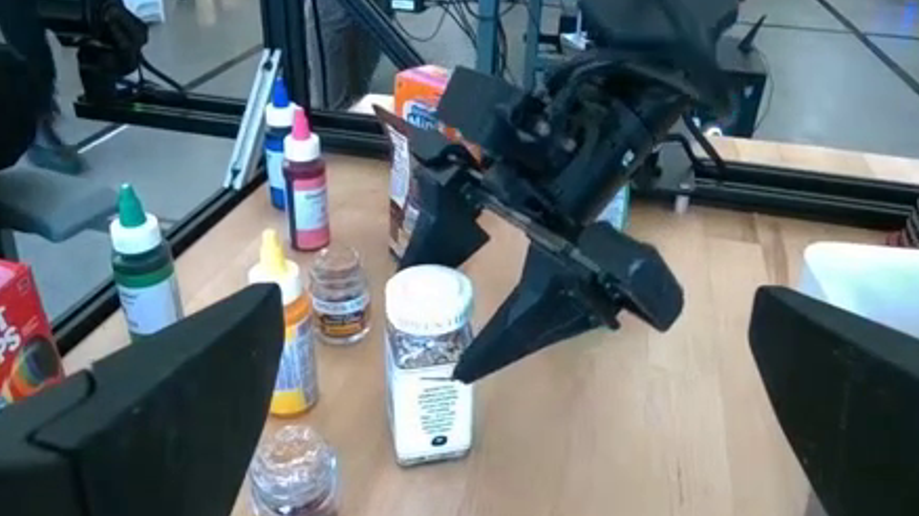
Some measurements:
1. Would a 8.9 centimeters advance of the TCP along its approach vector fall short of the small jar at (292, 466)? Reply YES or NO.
YES
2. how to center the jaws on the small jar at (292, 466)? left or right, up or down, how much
left: 8.7 centimeters and down: 16.5 centimeters
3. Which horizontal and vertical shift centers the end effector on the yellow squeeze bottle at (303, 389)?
left: 10.4 centimeters and down: 19.0 centimeters
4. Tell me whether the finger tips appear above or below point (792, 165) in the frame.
below
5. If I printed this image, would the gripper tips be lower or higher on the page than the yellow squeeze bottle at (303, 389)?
higher
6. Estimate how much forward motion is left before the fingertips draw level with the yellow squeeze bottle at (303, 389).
roughly 24.0 centimeters
